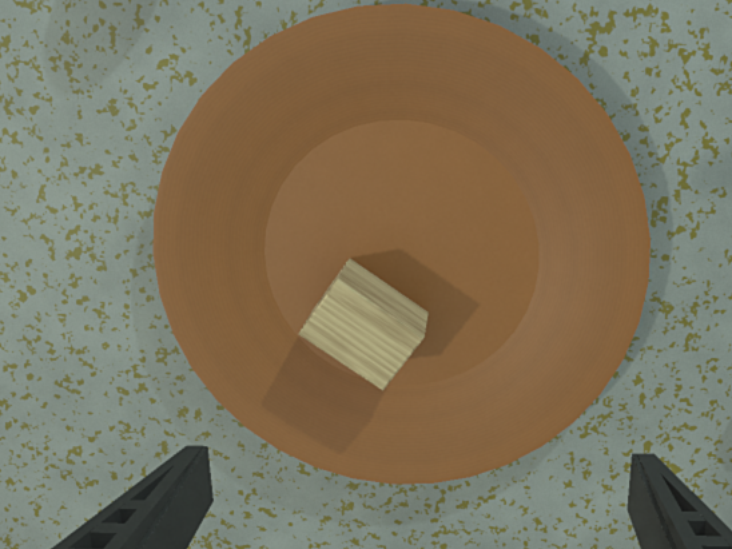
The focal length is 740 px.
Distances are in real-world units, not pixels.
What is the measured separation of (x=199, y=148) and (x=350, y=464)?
18.0 centimetres

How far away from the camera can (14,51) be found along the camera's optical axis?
0.374 m

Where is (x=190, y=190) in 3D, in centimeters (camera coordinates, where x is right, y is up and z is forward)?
(-8.4, 4.1, 36.7)

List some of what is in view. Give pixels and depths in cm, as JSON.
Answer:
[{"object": "block", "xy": [366, 325], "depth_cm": 34.8}, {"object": "plate", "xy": [424, 207], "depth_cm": 36.5}]

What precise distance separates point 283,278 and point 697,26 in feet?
0.765

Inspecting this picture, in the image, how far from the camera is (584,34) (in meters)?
0.334

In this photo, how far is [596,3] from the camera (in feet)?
1.082

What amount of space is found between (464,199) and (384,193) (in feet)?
0.130

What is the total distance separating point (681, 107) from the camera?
33.7cm

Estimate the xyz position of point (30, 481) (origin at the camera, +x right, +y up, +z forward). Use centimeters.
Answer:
(-19.4, -12.0, 44.9)

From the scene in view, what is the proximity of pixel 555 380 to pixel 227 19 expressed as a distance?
0.780 ft

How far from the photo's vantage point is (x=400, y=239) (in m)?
0.371

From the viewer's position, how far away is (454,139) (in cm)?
35.3

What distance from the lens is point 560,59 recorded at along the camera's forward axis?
0.339 meters

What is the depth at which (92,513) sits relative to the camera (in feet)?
1.477
